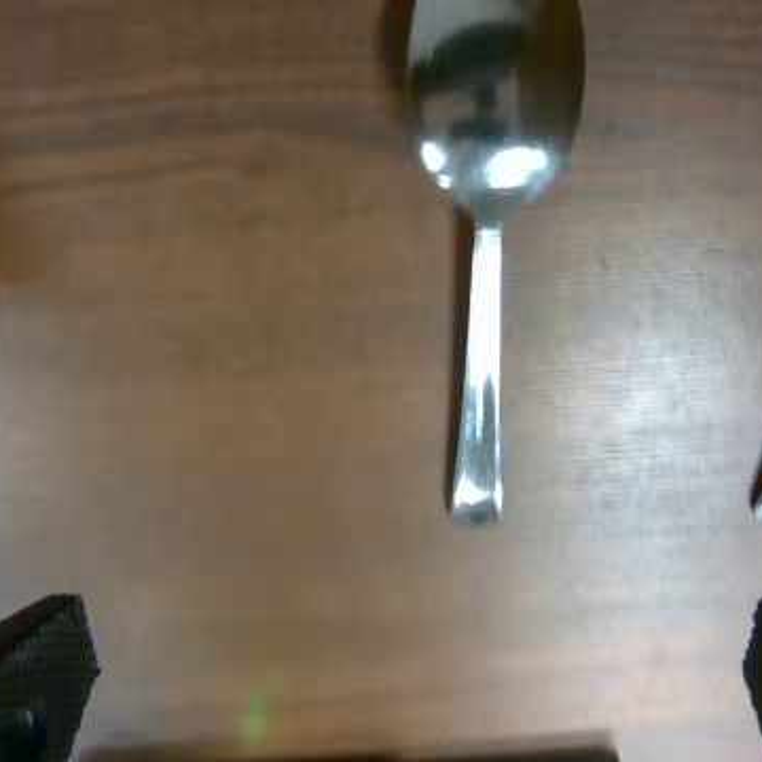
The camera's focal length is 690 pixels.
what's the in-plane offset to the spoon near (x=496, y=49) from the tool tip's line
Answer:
Move 19 mm right and 75 mm up.
